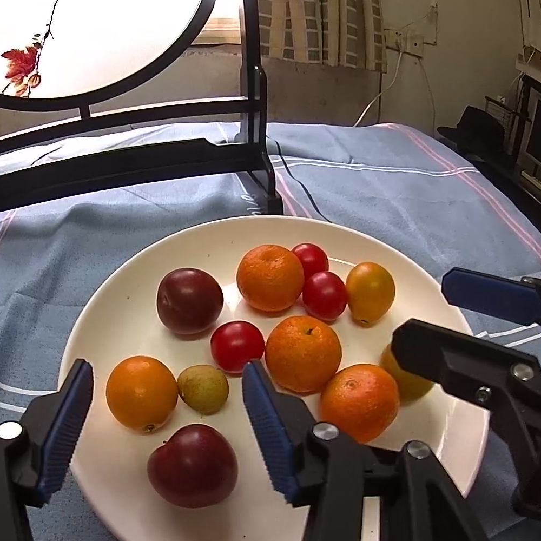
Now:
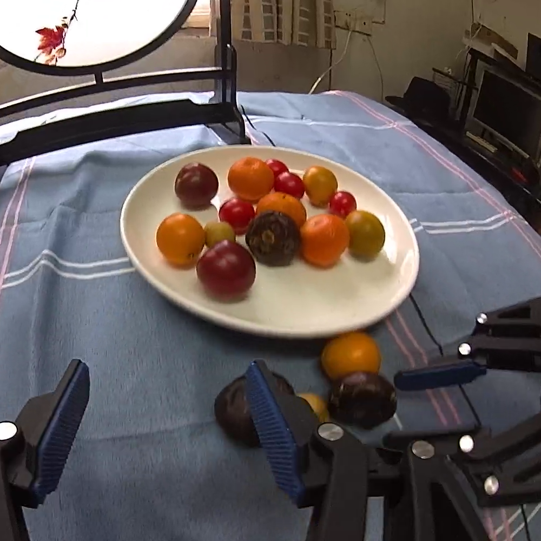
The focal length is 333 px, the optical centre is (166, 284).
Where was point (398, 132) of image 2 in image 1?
[461, 182]
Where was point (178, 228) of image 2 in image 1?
[136, 385]
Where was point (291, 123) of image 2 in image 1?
[336, 168]
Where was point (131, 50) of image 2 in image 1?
[125, 74]
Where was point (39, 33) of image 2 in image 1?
[6, 56]
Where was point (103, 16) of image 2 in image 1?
[87, 30]
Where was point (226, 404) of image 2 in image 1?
out of view
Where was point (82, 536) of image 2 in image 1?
out of view
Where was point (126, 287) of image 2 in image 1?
hidden
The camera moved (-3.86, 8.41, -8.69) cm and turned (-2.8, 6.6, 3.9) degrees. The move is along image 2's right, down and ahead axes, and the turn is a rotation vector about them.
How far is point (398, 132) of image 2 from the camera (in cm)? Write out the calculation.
Match in image 1: (461, 182)
Lens distortion: too large to triangulate
Depth by eye ≈ 46.8 cm
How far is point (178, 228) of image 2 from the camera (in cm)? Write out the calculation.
Match in image 1: (136, 385)
Lens distortion: small
With the camera's turn undone = (136, 385) rotated by (2.8, -6.6, -3.9) degrees = (104, 372)
Shift in y = 372 - 228 = 144 px
Pixels from centre = 372 - 284 = 88 px
Depth = (focal length × move down - pixels from centre × move ahead) / shift = (333 × 8.41 - 88 × (-8.69)) / 144 = (2800.53 - (-764.72)) / 144 = 3565.25 / 144 = 24.8 cm
